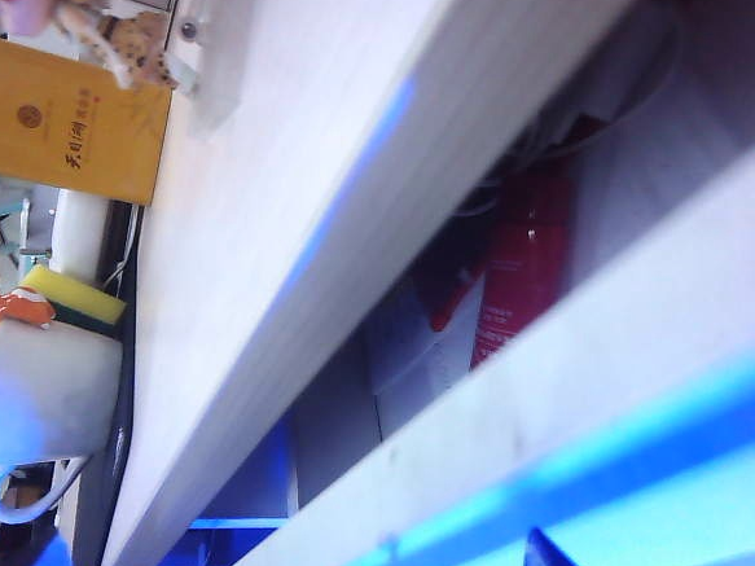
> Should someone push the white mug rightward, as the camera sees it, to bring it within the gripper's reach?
Yes
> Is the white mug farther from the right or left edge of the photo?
Right
